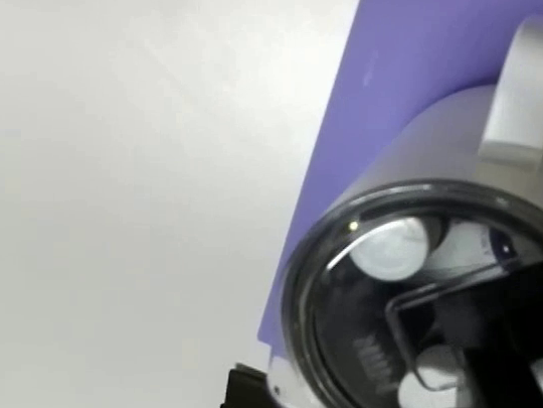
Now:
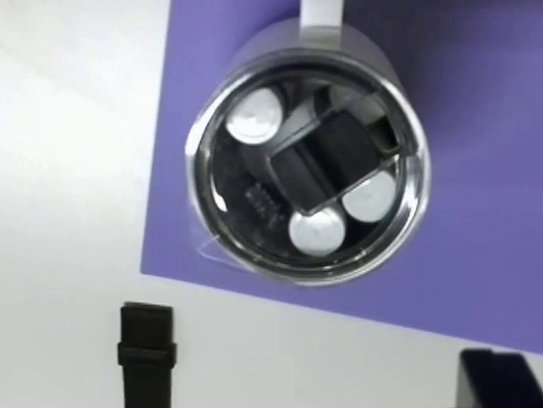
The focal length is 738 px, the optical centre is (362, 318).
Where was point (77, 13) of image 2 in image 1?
[239, 39]
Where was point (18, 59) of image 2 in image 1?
[167, 81]
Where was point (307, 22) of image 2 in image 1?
[492, 135]
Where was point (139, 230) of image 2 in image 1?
[266, 293]
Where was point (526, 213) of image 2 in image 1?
out of view
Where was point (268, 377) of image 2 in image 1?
out of view
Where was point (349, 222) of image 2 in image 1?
hidden
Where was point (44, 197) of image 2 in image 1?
[172, 235]
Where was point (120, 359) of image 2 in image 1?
out of view
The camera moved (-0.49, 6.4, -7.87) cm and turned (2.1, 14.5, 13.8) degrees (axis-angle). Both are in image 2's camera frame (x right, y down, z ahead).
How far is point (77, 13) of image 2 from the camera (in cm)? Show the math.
Same point in image 1: (239, 39)
Lens distortion: small
With the camera's turn undone = (239, 39) rotated by (-2.1, -14.5, -13.8) degrees = (-29, 109)
Parallax in x = -29 - 77 = -106 px
Pixels from centre = -29 - 362 = -391 px
Depth = (focal length · move right - pixels from centre · move ahead) / parallax = (738 · (-0.49) - (-391) · (-7.87)) / (-106) = (-361.62 - 3077.17) / (-106) = -3438.79 / (-106) = 32.4 cm
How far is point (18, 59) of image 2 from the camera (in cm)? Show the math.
Same point in image 1: (167, 81)
Lens distortion: small
With the camera's turn undone = (167, 81) rotated by (-2.1, -14.5, -13.8) degrees = (-103, 167)
Parallax in x = -103 - 18 = -121 px
Pixels from centre = -103 - 362 = -465 px
Depth = (focal length · move right - pixels from centre · move ahead) / parallax = (738 · (-0.49) - (-465) · (-7.87)) / (-121) = (-361.62 - 3659.55) / (-121) = -4021.17 / (-121) = 33.2 cm
